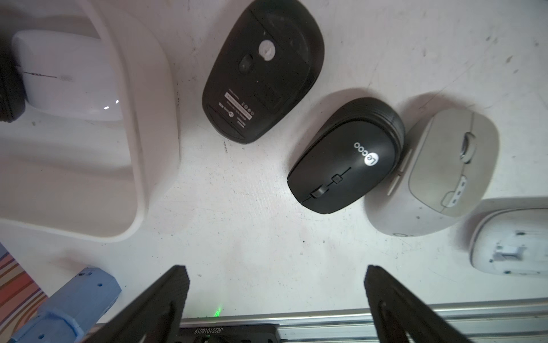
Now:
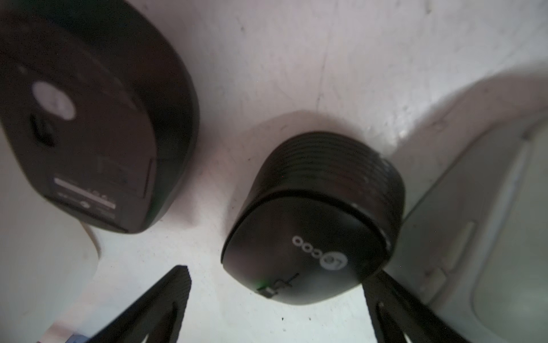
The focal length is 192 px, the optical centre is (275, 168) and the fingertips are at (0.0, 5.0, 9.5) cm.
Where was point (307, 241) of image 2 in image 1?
[362, 145]
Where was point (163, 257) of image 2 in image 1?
[230, 181]
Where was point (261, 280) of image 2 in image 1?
[318, 182]
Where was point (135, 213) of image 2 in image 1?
[259, 125]
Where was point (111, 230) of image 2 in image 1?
[232, 137]
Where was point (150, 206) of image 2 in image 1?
[272, 122]
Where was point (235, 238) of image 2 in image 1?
[313, 150]
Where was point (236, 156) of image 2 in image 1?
[314, 109]
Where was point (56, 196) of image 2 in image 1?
[215, 106]
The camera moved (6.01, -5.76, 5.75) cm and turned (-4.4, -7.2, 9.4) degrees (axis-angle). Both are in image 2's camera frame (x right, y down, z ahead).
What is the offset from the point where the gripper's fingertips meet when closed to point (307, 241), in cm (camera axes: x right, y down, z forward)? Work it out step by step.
Same point in image 1: (362, 145)
Lens distortion: small
Without the rotation = (362, 145) rotated by (4.4, 7.2, -9.4) degrees = (388, 111)
Parallax in y = 111 − 241 = -130 px
Pixels from centre = 111 − 168 = -57 px
Depth = (focal length × move down − pixels from centre × move ahead) / parallax = (192 × (-5.76) − (-57) × 5.75) / (-130) = (-1105.92 − (-327.75)) / (-130) = -778.17 / (-130) = 6.0 cm
Right of the camera ≈ 1.0 cm
Down from the camera ≈ 2.1 cm
From the fingertips = (right, down, depth) − fingertips = (1.0, 2.1, 6.0) − (0.0, 5.0, 9.5) = (1.0, -2.9, -3.5) cm
Between the fingers? no
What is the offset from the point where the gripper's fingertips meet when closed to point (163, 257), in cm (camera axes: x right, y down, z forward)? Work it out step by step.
Same point in image 1: (230, 181)
Lens distortion: small
Without the rotation = (230, 181) rotated by (4.4, 7.2, -9.4) degrees = (256, 171)
Parallax in x = 256 − 163 = 93 px
Pixels from centre = 256 − 275 = -19 px
Depth = (focal length × move right − pixels from centre × move ahead) / parallax = (192 × 6.01 − (-19) × 5.75) / 93 = (1153.92 − (-109.25)) / 93 = 1263.17 / 93 = 13.6 cm
Right of the camera ≈ -8.0 cm
Down from the camera ≈ 5.9 cm
From the fingertips = (right, down, depth) − fingertips = (-8.0, 5.9, 13.6) − (0.0, 5.0, 9.5) = (-8.0, 0.9, 4.1) cm
Between the fingers? no
